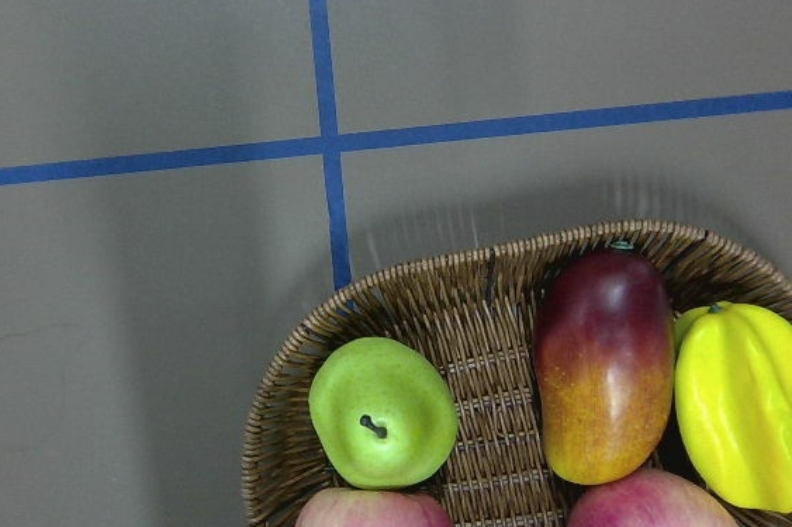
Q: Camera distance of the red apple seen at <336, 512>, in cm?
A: 31.2 centimetres or so.
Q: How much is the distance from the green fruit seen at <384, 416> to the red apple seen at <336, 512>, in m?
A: About 0.057 metres.
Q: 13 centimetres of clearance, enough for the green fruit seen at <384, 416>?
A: yep
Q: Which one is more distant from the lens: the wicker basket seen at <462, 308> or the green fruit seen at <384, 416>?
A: Looks like the wicker basket.
